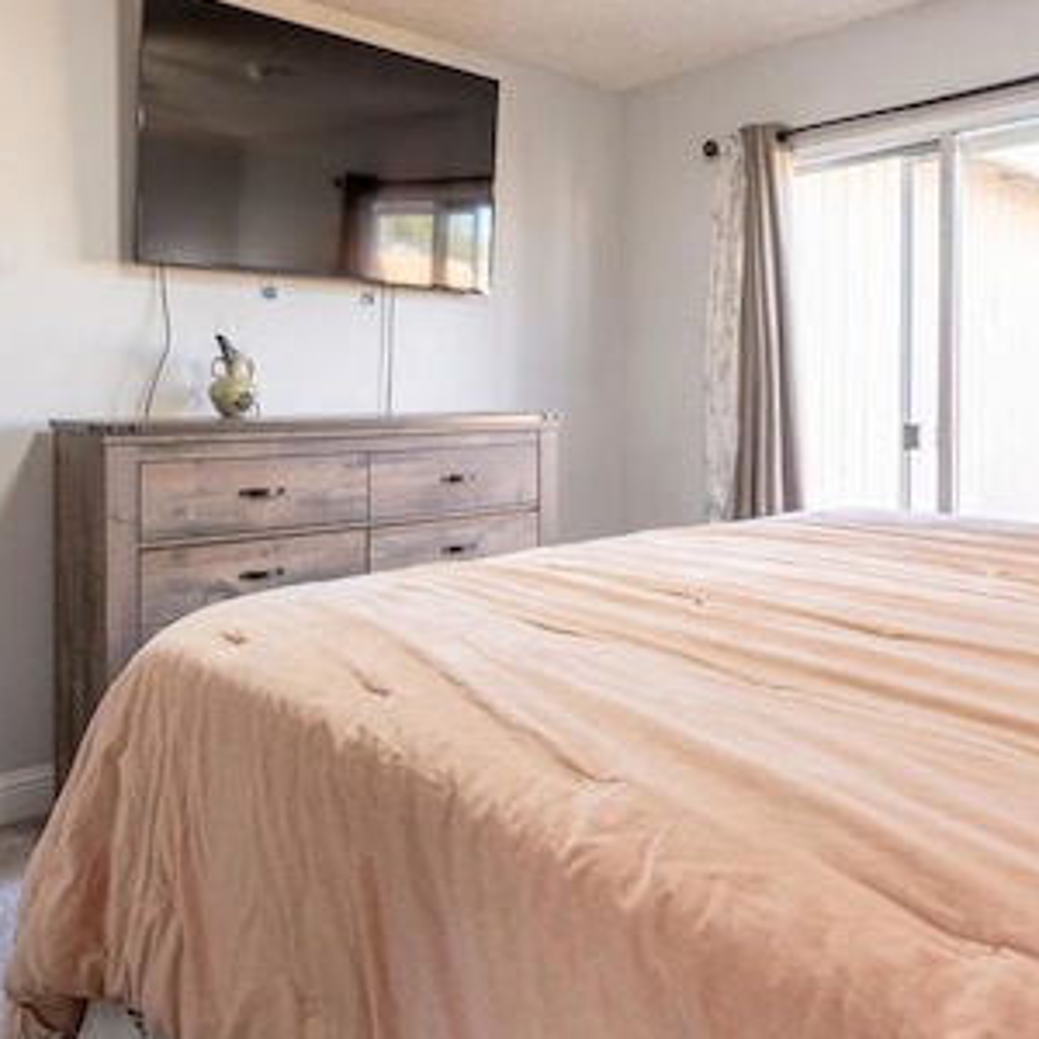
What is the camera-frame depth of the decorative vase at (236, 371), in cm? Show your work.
Edge pixels: (225, 334), (231, 419)
Actual size across the line of sight ≈ 25.6 cm
Apparent size = sqrt((231 - 225)^2 + (419 - 334)^2) = 85 px
Focal length ≈ 980 px
Distance = focal length * actual size / apparent size = 980 * 25.6 / 85 = 295.2 cm
